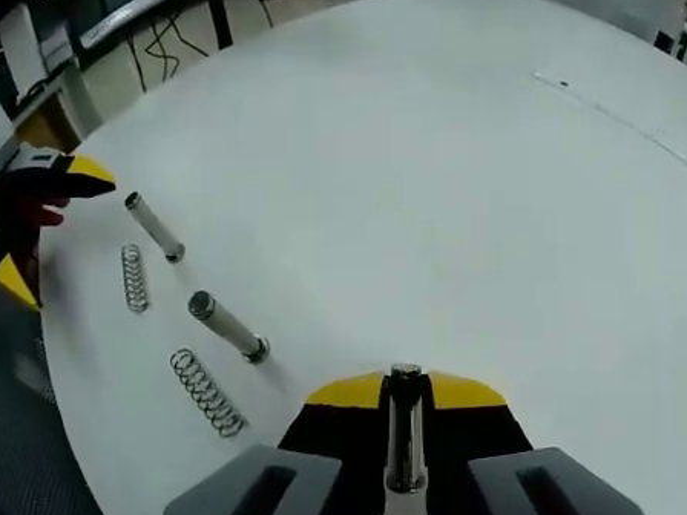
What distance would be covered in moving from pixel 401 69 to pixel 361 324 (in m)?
0.298

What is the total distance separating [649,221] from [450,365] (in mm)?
197

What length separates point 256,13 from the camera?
271.3cm

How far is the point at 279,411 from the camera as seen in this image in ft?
0.484

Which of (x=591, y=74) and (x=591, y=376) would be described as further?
(x=591, y=74)

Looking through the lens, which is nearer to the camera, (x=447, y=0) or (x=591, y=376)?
(x=591, y=376)

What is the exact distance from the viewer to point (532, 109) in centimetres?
25.5

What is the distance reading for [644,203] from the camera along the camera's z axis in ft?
0.573

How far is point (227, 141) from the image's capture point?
0.932 ft

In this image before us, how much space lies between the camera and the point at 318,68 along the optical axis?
13.77 inches

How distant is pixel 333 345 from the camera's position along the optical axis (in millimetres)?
163

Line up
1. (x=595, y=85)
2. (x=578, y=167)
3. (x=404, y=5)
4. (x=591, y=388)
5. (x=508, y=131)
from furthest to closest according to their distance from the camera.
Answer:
(x=404, y=5) → (x=595, y=85) → (x=508, y=131) → (x=578, y=167) → (x=591, y=388)

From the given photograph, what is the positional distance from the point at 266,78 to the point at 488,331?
1.222ft

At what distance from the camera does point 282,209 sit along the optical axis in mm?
222

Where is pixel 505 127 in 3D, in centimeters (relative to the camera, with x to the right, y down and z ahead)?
(13.8, -11.3, 24.1)

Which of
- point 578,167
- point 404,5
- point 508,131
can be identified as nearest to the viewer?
point 578,167

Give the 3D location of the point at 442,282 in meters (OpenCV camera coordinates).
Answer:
(0.054, 0.014, 0.172)

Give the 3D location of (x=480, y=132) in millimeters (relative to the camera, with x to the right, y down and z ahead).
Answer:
(113, -105, 241)

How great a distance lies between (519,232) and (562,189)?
6.2 cm

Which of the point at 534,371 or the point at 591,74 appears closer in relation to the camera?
the point at 534,371

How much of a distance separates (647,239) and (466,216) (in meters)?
0.145

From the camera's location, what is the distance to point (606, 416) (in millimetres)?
110

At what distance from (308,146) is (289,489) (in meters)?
0.249
